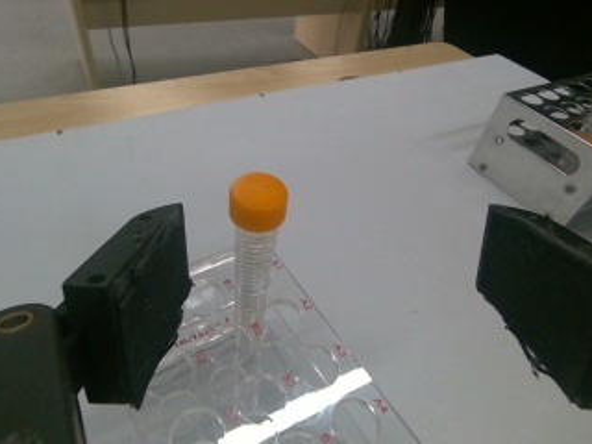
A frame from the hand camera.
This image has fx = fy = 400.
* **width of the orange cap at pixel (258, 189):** 0.8 inches
